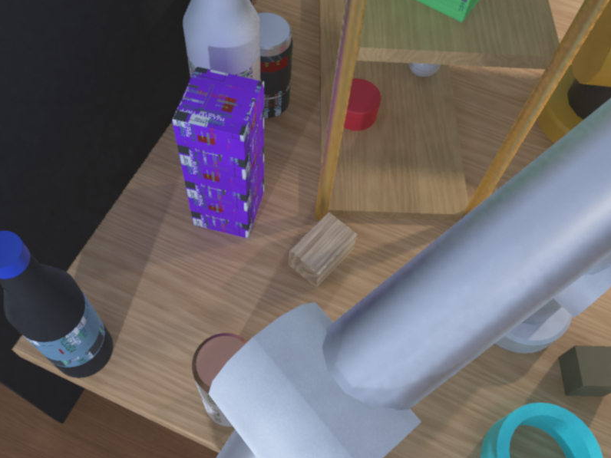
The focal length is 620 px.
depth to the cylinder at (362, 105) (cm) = 75.1
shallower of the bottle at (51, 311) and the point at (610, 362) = bottle at (51, 311)
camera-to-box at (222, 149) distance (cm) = 56.8
